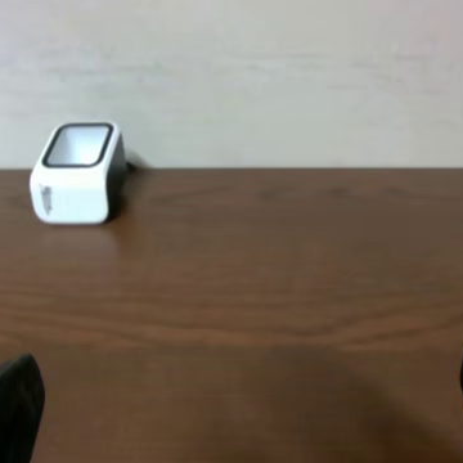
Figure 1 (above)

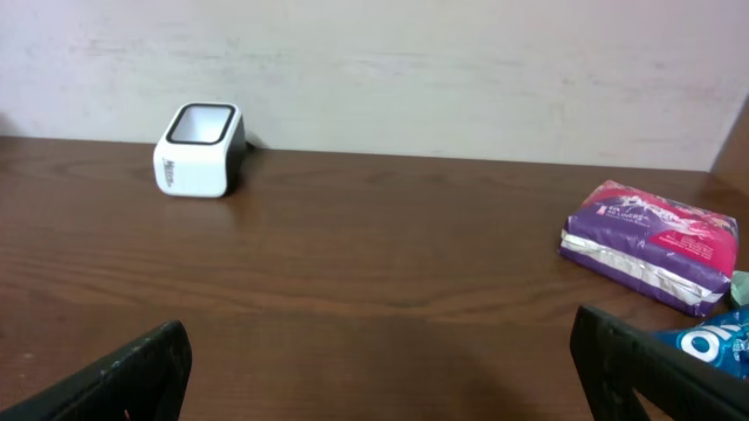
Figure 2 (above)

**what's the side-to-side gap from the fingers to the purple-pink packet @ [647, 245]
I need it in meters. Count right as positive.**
0.249

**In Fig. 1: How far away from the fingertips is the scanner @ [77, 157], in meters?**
0.437

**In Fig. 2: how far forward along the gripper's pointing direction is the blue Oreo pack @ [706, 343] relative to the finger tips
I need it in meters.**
0.135

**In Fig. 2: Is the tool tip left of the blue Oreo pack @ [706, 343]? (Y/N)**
Y.

